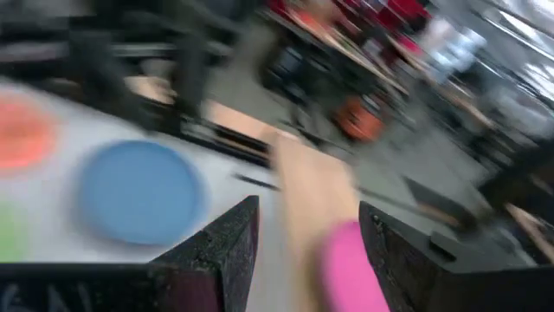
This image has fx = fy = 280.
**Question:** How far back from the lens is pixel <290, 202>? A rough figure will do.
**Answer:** 43 centimetres

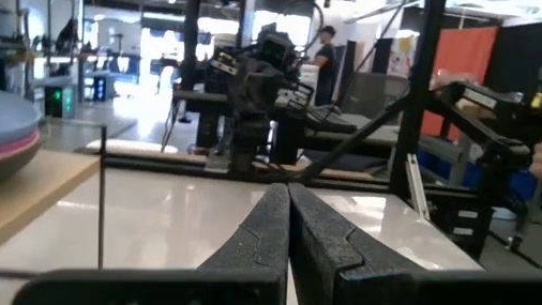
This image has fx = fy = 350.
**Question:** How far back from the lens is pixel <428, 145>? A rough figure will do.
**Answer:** 328 centimetres

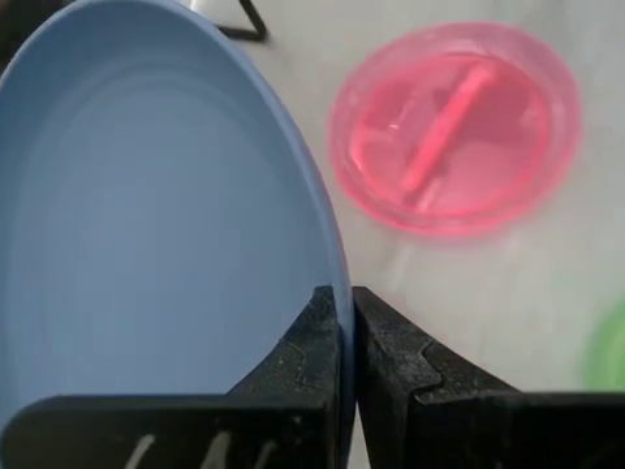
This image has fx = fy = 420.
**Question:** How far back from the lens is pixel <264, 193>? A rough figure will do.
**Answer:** 14 centimetres

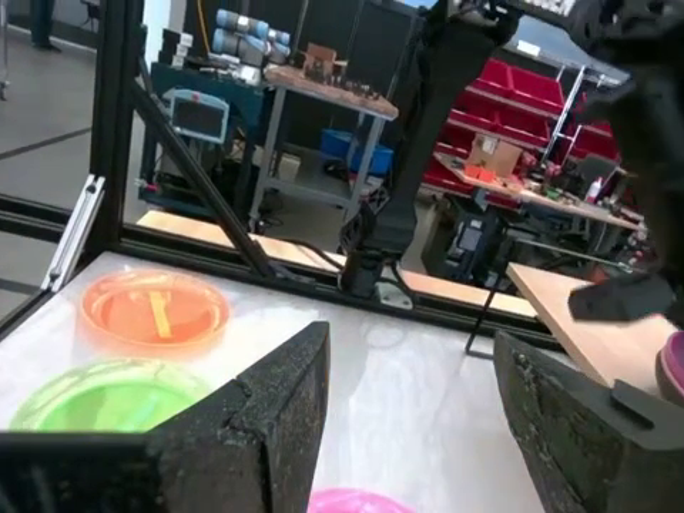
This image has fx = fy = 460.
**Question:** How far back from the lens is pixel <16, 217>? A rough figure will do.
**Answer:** 62 centimetres

